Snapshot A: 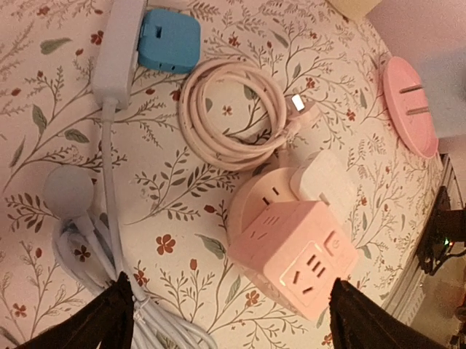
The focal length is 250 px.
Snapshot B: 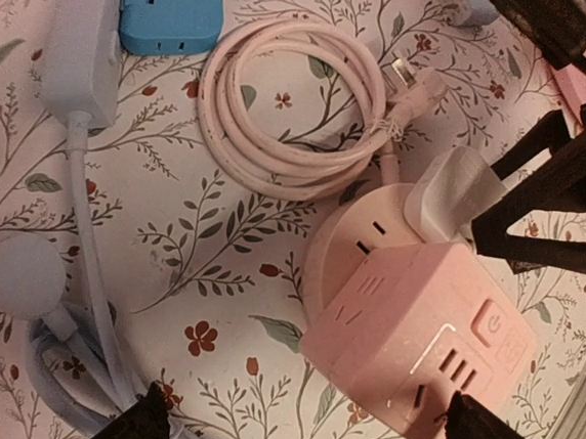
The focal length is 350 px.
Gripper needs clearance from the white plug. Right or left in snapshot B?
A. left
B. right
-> B.
